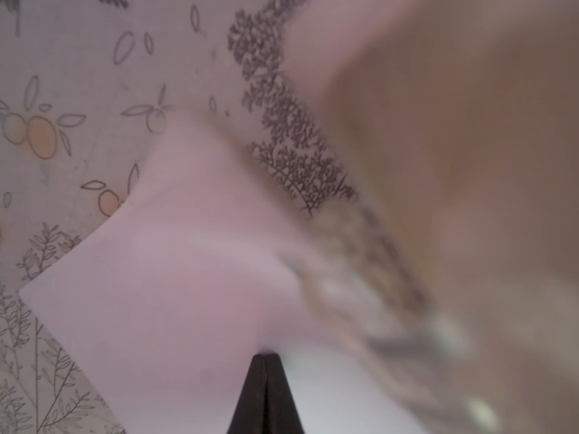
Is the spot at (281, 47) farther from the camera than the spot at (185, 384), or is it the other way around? The spot at (185, 384)
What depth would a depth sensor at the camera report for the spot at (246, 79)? Roughly 72 mm
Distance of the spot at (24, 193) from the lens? Roughly 79 mm
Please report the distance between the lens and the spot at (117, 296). Roughly 87 mm
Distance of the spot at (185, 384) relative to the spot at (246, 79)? Roughly 108 mm
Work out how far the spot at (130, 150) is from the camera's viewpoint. Roughly 76 mm
